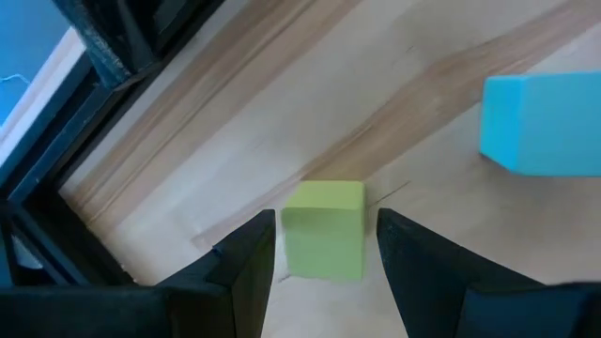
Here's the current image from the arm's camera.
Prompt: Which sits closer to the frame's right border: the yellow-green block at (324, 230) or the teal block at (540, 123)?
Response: the teal block

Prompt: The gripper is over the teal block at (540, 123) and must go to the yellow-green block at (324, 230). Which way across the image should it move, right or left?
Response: left

